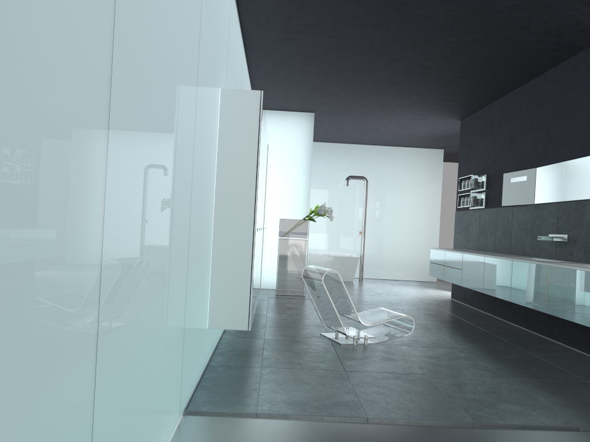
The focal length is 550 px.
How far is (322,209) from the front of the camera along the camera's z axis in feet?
34.5

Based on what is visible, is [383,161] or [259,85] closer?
[259,85]

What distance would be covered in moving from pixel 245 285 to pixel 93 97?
349cm

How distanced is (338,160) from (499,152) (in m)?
6.36

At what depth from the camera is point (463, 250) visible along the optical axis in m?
9.71

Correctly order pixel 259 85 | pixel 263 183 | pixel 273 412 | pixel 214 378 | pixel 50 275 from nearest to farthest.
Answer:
pixel 50 275
pixel 273 412
pixel 214 378
pixel 263 183
pixel 259 85

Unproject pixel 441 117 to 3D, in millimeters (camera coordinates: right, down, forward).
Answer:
(3054, -2155, 11427)

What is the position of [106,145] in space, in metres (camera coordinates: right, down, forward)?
(-0.63, -0.25, 1.83)

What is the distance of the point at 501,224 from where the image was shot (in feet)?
30.2

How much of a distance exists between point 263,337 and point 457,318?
384 cm

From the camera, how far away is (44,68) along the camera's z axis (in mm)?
1322

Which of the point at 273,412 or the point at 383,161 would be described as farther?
the point at 383,161

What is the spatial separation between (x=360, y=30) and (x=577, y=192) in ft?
11.1

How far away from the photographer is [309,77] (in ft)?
29.4

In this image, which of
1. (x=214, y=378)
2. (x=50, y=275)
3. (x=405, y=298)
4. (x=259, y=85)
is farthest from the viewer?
(x=405, y=298)

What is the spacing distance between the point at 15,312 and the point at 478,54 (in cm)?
732

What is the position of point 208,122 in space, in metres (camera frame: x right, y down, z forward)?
(-0.69, -0.78, 4.32)

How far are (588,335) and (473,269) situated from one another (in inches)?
82.1

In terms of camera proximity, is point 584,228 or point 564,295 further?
point 584,228

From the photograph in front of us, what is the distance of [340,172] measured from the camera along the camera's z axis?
1543 centimetres

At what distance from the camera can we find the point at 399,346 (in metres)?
6.40

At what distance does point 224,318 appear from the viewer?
197 inches

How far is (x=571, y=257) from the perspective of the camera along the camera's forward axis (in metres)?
6.97
